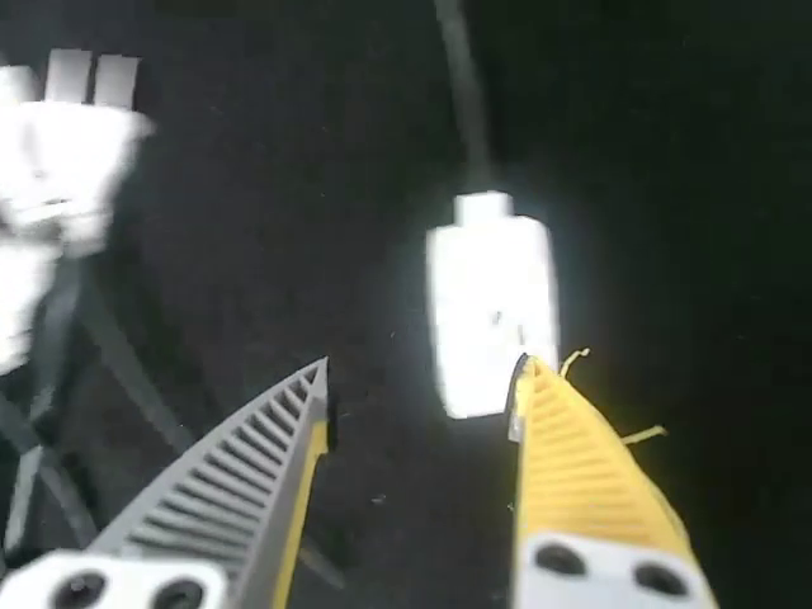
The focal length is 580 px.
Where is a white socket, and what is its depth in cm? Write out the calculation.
Location: (491, 305)
Opposite edges: (481, 193), (503, 409)
Apparent span = √((503 − 481)² + (409 − 193)²) = 217 px
Actual span ≈ 6.5 cm
Depth = focal length × actual span ÷ apparent span = 580 × 6.5 ÷ 217 = 17.4 cm
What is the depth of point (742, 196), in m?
0.166
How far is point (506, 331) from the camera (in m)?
0.171
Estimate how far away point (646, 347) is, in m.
0.171
